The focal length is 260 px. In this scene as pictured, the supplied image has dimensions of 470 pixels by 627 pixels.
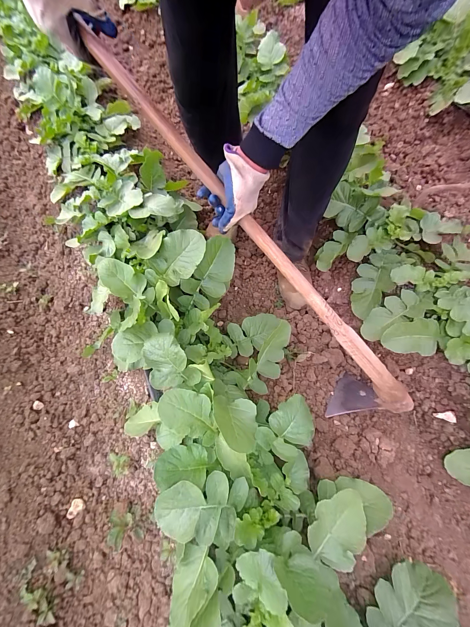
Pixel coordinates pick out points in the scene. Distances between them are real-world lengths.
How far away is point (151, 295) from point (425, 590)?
77.4 cm

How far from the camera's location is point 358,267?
742 millimetres

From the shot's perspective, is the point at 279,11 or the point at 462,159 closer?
the point at 462,159

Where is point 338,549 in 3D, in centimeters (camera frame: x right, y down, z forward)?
(16.8, 38.5, 42.2)

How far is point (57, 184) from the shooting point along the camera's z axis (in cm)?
91.5

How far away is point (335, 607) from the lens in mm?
384

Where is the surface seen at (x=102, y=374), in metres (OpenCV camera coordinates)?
(-0.400, 0.184, 0.783)

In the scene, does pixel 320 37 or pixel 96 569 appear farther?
pixel 96 569

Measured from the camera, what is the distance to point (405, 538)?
556mm

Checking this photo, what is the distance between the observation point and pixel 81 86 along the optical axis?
37.21 inches

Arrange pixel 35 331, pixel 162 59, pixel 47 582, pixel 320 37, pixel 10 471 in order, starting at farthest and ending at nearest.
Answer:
pixel 162 59 → pixel 35 331 → pixel 10 471 → pixel 47 582 → pixel 320 37

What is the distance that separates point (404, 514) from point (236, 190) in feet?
2.49

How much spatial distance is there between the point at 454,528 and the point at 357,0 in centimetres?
94.5

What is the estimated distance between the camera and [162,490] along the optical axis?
427 millimetres

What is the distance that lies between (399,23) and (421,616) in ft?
2.75

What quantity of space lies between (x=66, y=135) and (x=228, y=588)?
1325 mm

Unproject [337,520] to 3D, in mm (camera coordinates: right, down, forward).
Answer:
(176, 354, 444)

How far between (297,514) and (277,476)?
7.9 centimetres

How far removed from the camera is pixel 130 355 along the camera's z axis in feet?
1.79

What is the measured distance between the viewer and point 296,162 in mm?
575

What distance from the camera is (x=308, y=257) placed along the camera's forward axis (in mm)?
840

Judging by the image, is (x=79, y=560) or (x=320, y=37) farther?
(x=79, y=560)

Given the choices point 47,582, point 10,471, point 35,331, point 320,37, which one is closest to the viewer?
point 320,37
